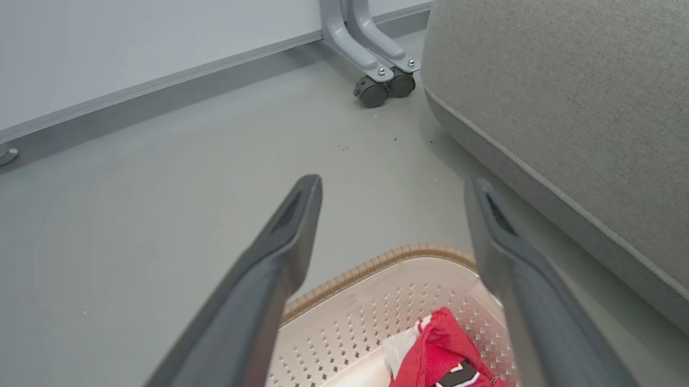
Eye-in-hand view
1. From where this photo was taken, how far away is the surface at (228, 205)?
Options: 0.532 m | 0.193 m | 0.320 m | 0.885 m
0.532 m
2. Is the wall at (99, 5) less than 0.3 m away from where the picture was taken?
Options: Yes | No
No
3. For this photo, is the surface at (351, 189) or the surface at (229, 82) closer to the camera?
Options: the surface at (229, 82) | the surface at (351, 189)
the surface at (351, 189)
4. I want to know how far the surface at (649, 21) is from the camera.
Options: 0.246 m | 0.469 m | 0.129 m | 0.894 m
0.246 m
5. Using depth, how far is the surface at (228, 205) from the wall at (99, 5)?
Options: 0.720 m | 0.330 m | 1.573 m
0.330 m
6. depth from camera for the surface at (32, 203)
Options: 0.549 m | 0.269 m
0.549 m
